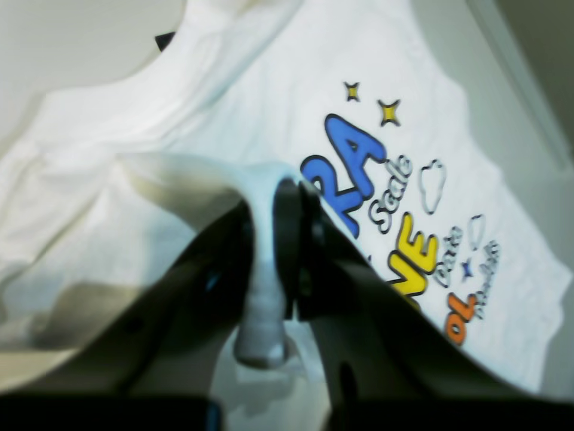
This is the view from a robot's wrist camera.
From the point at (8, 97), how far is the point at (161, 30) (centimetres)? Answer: About 7.2 centimetres.
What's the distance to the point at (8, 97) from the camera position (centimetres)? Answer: I'd say 12.6 centimetres.
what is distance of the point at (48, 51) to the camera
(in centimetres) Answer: It's 13.3 centimetres away.
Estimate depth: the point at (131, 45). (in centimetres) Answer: 14.7 centimetres.
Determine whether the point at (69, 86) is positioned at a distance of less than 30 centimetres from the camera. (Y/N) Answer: Y
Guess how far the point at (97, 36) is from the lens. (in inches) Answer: It's 5.6 inches away.
